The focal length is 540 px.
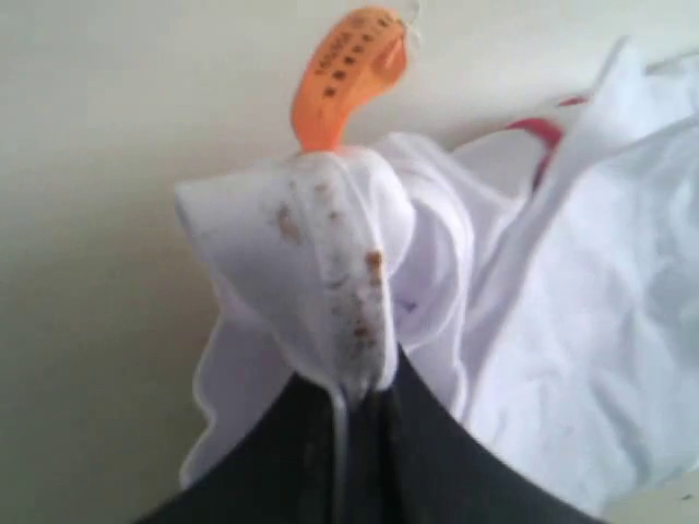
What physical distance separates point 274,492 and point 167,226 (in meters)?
0.106

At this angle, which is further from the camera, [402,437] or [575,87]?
[575,87]

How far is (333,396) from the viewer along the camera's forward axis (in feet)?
0.298

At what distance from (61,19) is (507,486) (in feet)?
0.480

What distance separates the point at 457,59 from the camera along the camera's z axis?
0.220 metres

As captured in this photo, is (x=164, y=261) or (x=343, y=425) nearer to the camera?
(x=343, y=425)

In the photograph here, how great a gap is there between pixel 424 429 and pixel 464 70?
17.6 cm

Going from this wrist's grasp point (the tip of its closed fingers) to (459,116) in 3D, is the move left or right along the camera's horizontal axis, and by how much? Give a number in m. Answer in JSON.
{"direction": "right", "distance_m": 0.044}

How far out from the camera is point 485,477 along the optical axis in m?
0.067

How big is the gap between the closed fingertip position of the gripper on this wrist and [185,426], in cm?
6.7

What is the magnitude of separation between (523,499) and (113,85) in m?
0.139

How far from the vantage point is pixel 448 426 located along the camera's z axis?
82 millimetres

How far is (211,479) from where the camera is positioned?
6.8 cm

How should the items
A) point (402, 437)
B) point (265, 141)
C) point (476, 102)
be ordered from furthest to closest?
1. point (476, 102)
2. point (265, 141)
3. point (402, 437)

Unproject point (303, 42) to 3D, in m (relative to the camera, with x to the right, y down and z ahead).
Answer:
(-0.015, -0.065, 0.180)

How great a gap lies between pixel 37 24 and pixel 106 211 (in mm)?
49

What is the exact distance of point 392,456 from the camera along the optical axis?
0.073 metres

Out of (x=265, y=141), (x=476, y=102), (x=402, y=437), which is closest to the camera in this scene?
(x=402, y=437)

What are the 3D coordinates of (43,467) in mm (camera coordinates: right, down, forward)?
(-78, 59, 139)

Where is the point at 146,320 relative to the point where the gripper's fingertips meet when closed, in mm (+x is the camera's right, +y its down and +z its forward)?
(-58, -9, 33)

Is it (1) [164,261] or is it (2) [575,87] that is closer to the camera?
(1) [164,261]

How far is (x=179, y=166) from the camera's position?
157 millimetres

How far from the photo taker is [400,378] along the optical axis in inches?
3.78

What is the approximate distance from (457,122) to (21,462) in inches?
7.24

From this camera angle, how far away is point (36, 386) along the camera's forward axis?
0.453ft

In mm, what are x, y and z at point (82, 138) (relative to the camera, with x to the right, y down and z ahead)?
(-70, -26, 143)

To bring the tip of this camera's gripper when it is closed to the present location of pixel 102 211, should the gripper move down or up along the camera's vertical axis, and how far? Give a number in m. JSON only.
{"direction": "up", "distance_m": 0.039}
